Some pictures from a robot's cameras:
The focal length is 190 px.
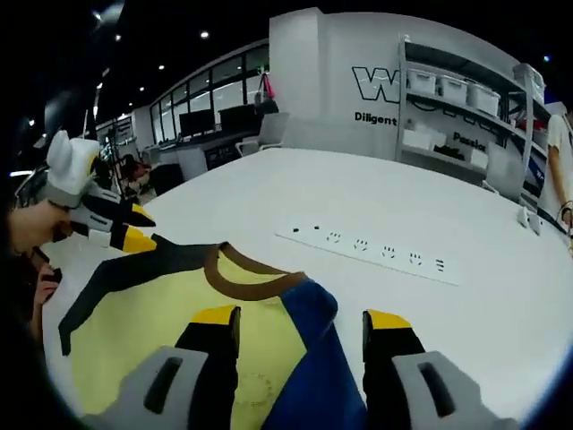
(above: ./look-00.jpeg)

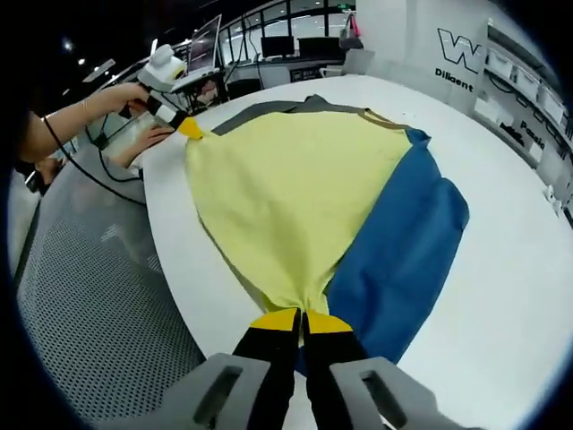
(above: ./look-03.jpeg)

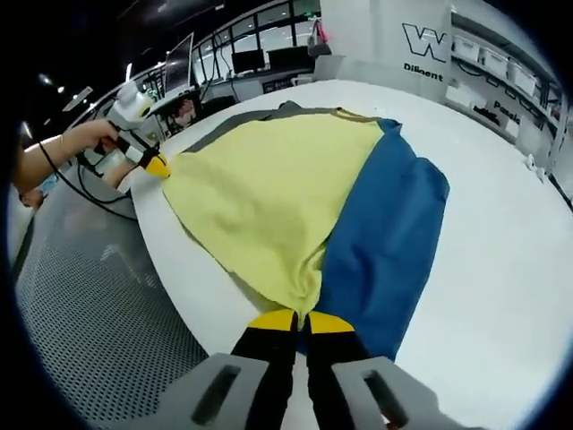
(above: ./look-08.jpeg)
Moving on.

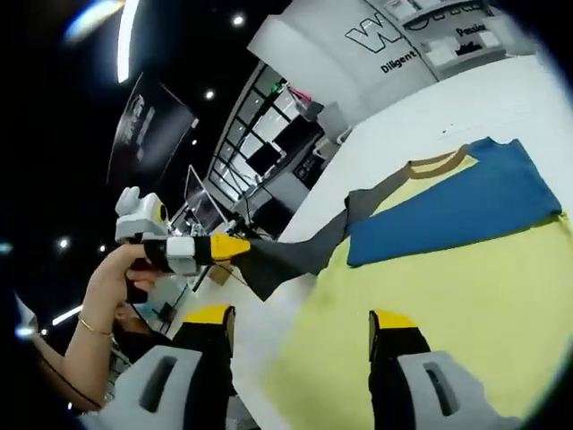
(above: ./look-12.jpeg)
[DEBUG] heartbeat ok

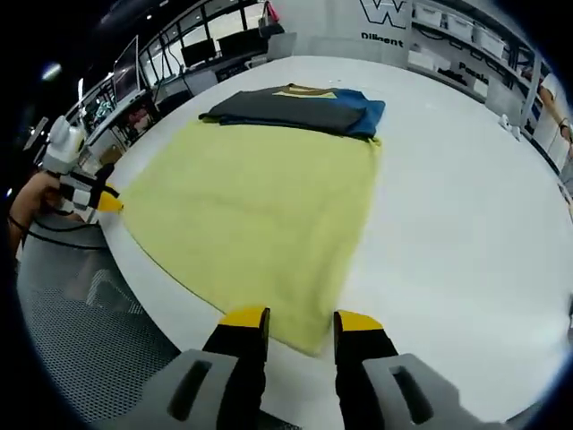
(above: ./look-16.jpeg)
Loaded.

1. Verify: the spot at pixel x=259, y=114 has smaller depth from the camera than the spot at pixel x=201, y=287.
No.
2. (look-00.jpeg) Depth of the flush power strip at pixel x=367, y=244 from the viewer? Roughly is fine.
26 cm.
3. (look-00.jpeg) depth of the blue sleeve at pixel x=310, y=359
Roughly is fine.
13 cm.
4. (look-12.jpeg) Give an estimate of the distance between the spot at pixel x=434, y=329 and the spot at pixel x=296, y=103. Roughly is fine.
274 cm.
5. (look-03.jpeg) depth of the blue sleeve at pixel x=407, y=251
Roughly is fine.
15 cm.
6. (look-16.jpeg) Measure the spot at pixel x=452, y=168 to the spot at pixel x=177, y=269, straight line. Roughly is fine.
35 cm.
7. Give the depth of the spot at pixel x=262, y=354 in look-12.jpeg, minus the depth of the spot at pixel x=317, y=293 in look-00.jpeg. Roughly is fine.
7 cm.
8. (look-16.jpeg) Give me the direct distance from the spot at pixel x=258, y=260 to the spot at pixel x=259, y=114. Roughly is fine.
25 cm.
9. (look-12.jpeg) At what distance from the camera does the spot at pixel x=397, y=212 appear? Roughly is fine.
25 cm.
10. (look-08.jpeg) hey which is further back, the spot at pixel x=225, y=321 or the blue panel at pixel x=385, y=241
The blue panel at pixel x=385, y=241.
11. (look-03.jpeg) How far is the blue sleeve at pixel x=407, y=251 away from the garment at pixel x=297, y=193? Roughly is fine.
13 cm.
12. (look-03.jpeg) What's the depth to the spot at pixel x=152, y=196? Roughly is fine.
24 cm.
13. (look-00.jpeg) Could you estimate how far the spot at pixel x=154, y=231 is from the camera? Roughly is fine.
31 cm.
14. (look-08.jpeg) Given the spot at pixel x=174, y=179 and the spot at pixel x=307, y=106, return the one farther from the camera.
The spot at pixel x=307, y=106.
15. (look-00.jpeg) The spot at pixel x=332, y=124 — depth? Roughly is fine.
83 cm.
